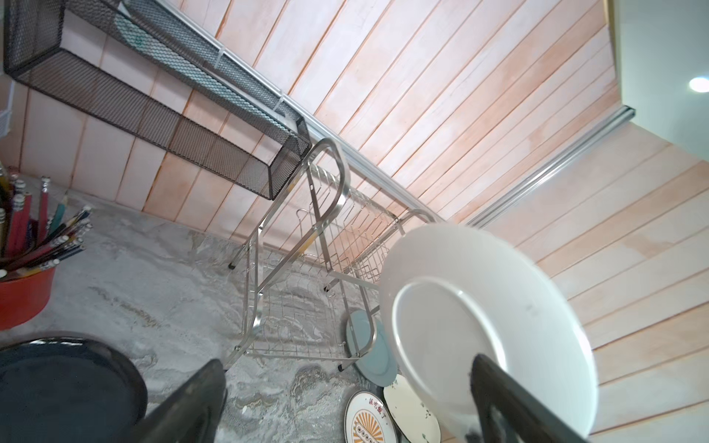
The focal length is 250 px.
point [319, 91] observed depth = 20.2 in
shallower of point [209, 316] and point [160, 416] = Point [160, 416]
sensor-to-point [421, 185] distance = 30.4 in
